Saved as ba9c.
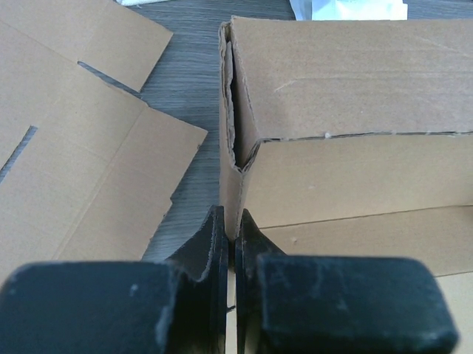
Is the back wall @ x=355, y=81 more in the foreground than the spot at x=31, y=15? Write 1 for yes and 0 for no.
1
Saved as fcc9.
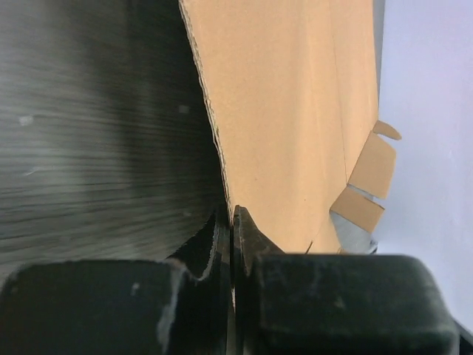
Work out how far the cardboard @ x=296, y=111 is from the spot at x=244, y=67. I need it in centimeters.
8.6 cm
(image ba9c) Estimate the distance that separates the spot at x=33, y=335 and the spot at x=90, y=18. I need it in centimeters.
26.9 cm
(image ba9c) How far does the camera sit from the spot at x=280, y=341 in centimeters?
3.0 cm
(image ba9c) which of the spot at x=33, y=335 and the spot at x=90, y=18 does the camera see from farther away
the spot at x=90, y=18
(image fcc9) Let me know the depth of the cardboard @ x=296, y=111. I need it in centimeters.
26.6 cm
